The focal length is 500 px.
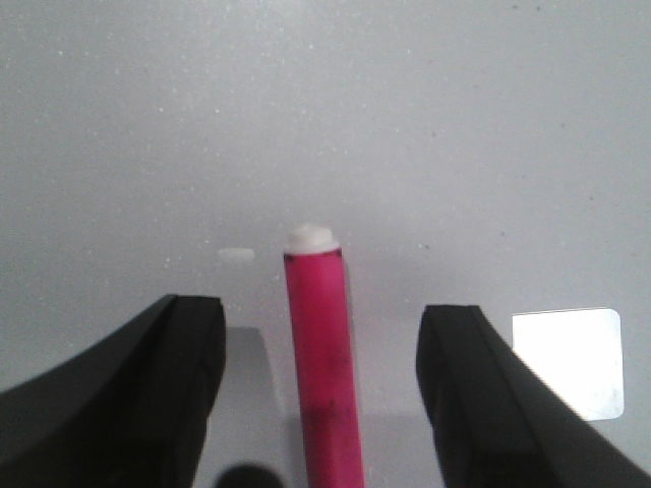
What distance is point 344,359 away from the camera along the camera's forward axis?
0.133 meters

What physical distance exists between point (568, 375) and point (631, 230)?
44 millimetres

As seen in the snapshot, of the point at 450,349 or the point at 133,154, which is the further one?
the point at 133,154

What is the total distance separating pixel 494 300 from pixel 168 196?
9.7 centimetres

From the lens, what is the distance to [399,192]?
14.0cm

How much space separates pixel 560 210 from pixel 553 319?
30mm

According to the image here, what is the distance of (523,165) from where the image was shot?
139mm

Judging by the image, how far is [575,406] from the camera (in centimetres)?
14.2

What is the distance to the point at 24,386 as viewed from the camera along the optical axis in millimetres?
75

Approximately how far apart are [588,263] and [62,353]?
0.151m

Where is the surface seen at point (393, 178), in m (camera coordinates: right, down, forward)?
(0.019, -0.012, 0.140)

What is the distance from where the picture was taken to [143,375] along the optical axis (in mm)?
85

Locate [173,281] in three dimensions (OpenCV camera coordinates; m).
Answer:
(-0.044, 0.017, 0.142)

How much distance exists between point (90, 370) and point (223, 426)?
0.074 meters

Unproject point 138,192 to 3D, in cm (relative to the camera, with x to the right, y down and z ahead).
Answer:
(-5.3, -0.8, 14.2)

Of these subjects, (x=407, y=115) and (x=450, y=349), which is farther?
(x=407, y=115)

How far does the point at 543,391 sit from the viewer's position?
0.082m

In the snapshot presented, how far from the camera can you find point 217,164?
141mm

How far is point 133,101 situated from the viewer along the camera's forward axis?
5.53 inches

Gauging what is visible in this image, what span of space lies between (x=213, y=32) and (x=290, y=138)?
3.6cm

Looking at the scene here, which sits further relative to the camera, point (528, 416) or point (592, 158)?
point (592, 158)
